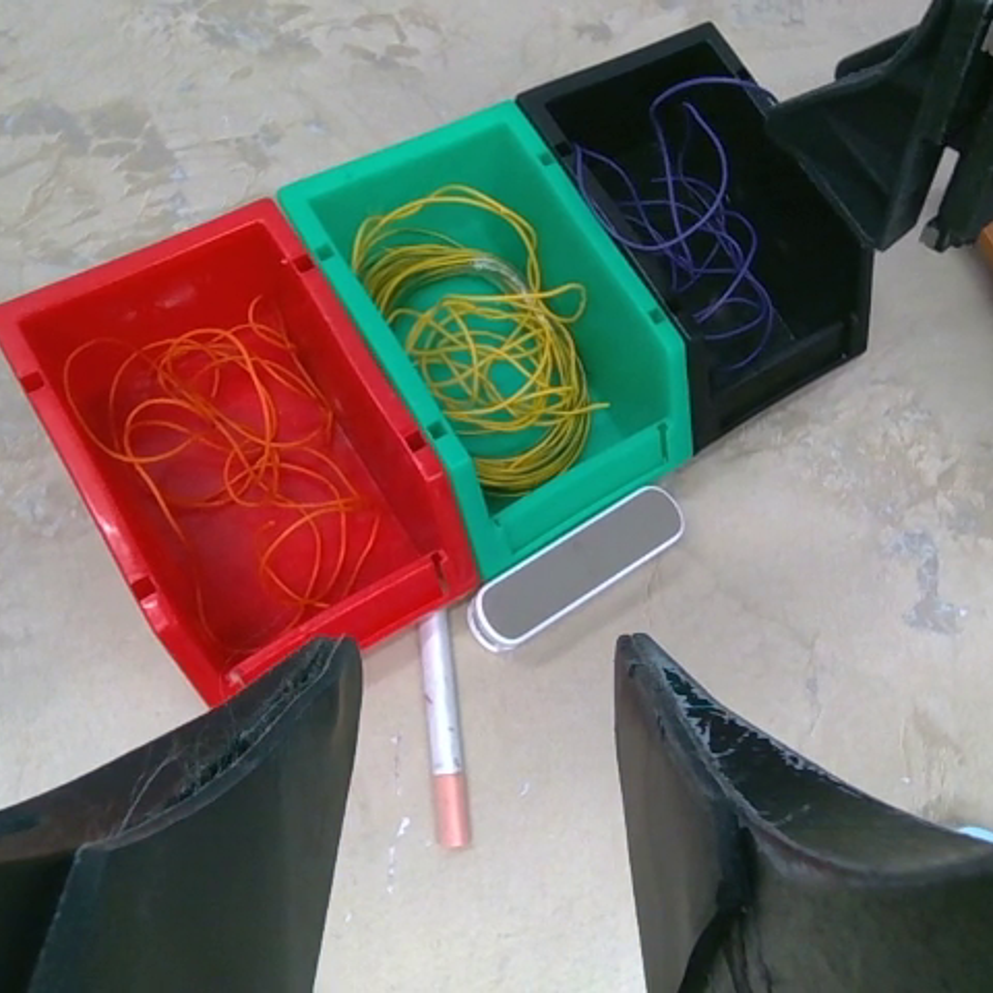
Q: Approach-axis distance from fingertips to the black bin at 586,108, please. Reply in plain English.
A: Close to 35.3 centimetres.
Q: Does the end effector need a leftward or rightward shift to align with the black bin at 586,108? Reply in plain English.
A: The black bin at 586,108? right.
